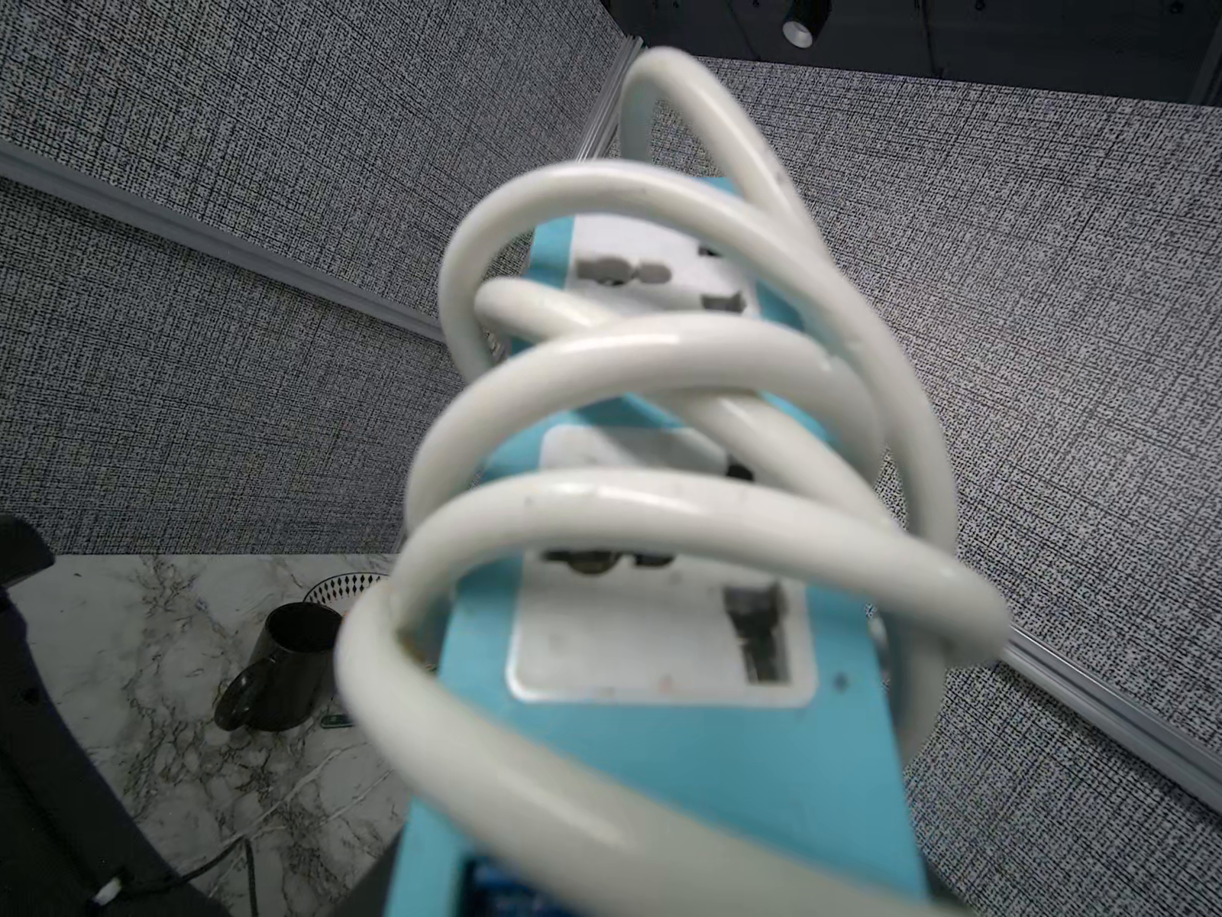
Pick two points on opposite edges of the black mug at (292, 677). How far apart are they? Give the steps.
Real size ≈ 8.1 cm
Edge pixels: (252, 654), (319, 693)
Size in pixels = √((319 − 252)² + (693 − 654)²) = 78 px
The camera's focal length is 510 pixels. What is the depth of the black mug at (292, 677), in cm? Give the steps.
Depth = focal length × real size / size in pixels = 510 × 8.1 / 78 = 53.0 cm
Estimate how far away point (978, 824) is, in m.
0.454
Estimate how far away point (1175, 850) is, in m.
0.390
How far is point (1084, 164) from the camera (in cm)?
50.4
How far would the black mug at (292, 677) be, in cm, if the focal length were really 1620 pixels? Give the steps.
Depth = focal length × real size / size in pixels = 1620 × 8.1 / 78 = 168.2 cm
